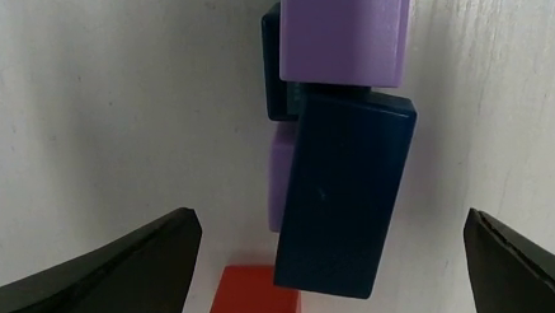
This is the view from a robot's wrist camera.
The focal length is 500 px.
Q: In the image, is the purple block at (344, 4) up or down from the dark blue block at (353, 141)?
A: up
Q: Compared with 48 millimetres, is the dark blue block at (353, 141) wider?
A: No.
